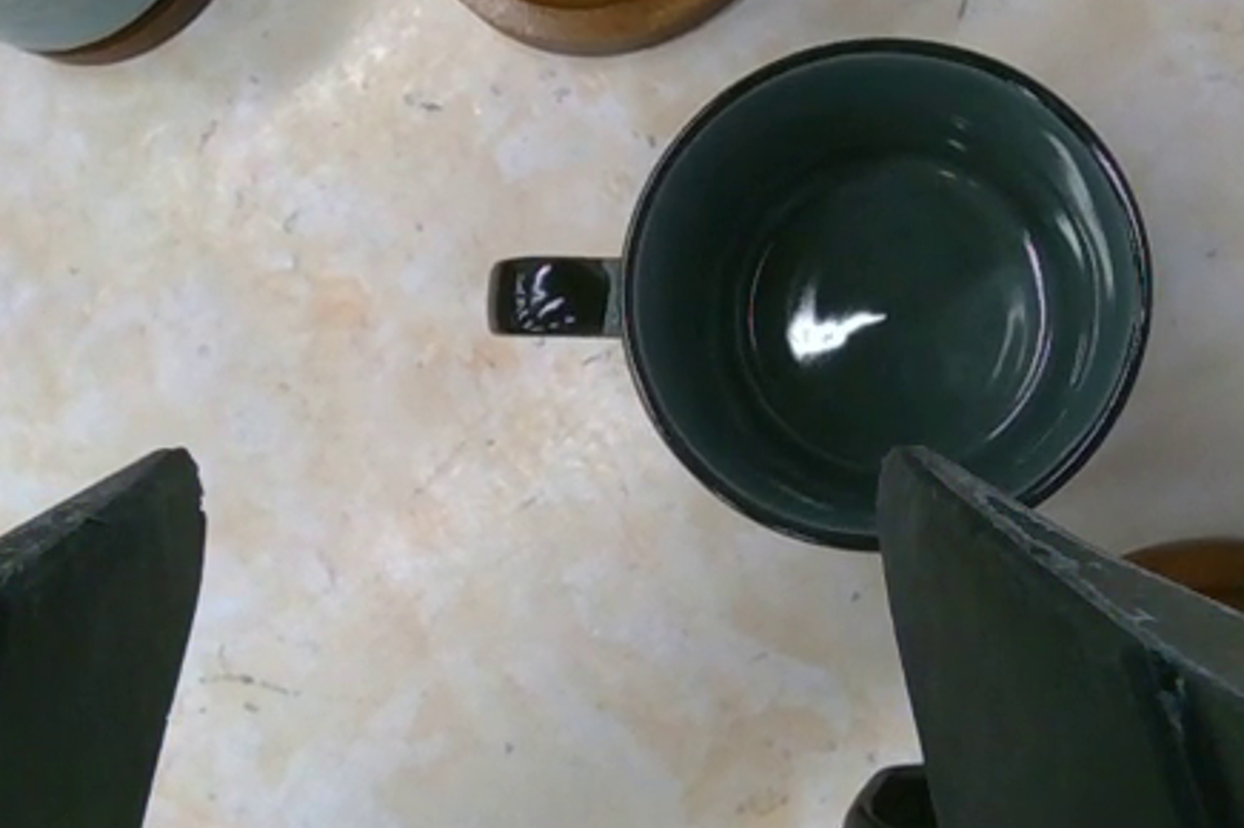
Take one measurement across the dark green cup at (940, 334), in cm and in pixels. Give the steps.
Real size ~ 9.0 cm
Opposite edges: (673, 140), (1095, 448)
Size in pixels = sqrt((1095 - 673)**2 + (448 - 140)**2) = 522 px
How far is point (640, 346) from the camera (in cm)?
22.6
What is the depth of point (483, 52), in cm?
34.2
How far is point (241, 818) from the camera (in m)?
0.35
